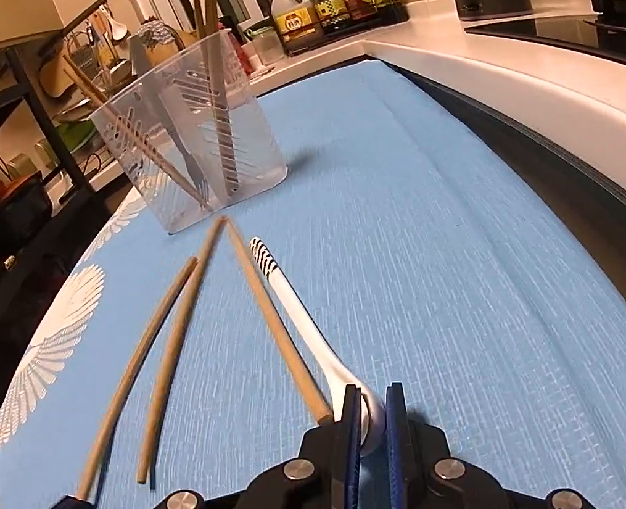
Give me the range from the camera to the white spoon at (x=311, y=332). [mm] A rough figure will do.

about 176 millimetres

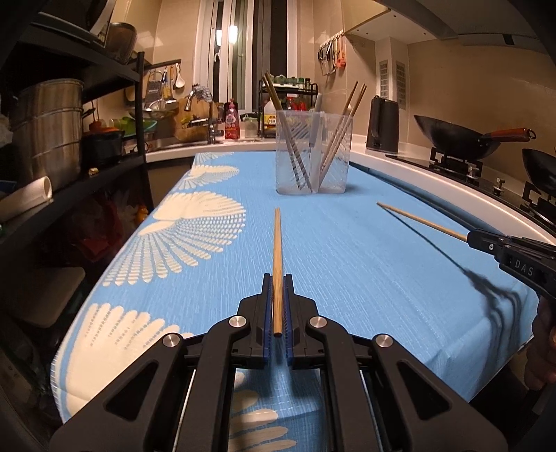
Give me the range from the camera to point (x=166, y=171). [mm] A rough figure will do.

about 861 millimetres

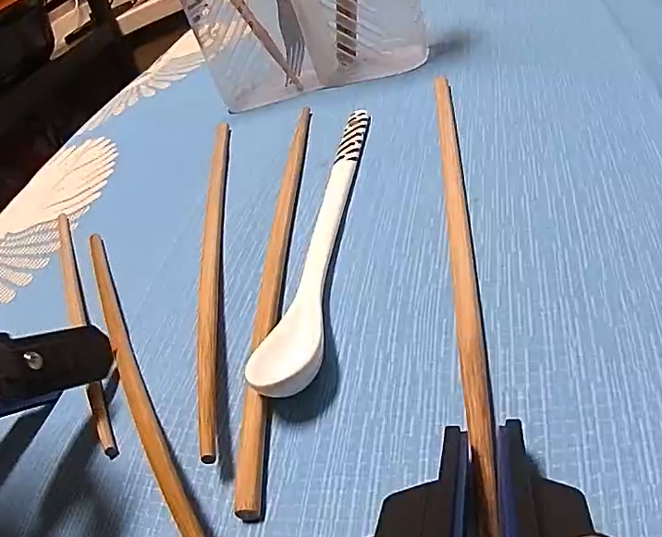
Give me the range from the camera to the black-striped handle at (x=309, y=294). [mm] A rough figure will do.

about 184 millimetres

